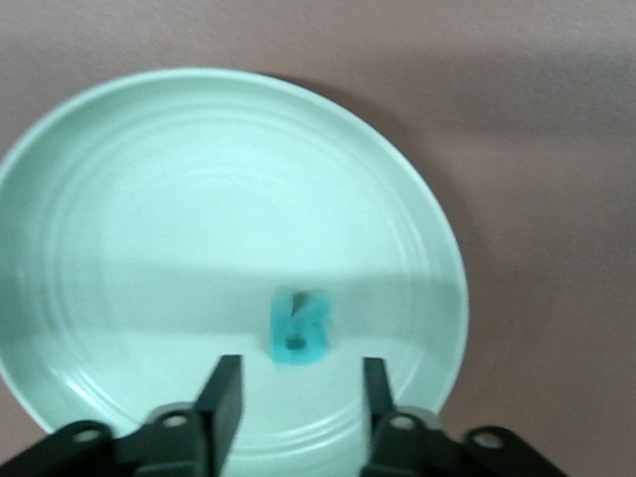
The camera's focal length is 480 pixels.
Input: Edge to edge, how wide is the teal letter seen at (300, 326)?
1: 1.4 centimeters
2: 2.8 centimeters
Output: 2
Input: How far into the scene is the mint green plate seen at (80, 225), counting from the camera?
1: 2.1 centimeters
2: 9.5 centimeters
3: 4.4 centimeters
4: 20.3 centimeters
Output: 4
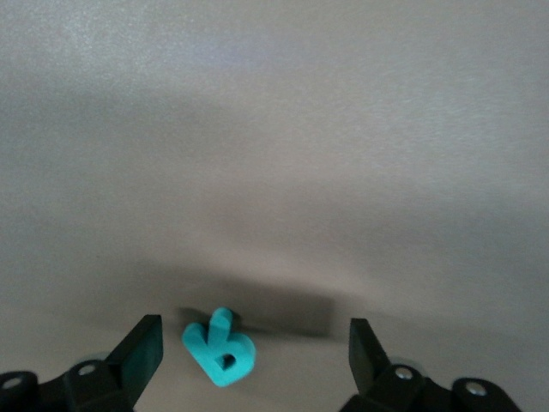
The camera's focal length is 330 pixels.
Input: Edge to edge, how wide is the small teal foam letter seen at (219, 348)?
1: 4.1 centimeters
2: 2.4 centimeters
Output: 2
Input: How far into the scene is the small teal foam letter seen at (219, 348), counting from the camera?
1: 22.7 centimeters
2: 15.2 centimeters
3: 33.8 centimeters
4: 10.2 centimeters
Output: 2
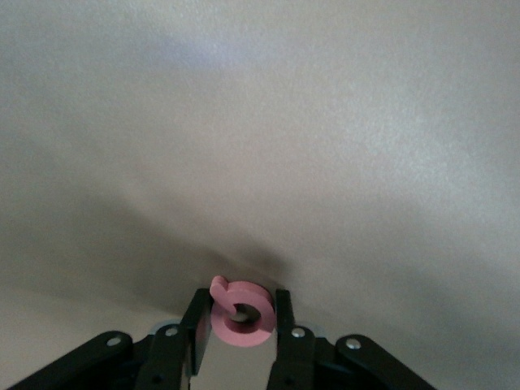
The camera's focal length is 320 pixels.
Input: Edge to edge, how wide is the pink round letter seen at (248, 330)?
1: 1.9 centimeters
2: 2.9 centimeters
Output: 2
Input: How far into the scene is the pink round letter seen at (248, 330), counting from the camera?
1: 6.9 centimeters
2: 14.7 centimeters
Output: 2
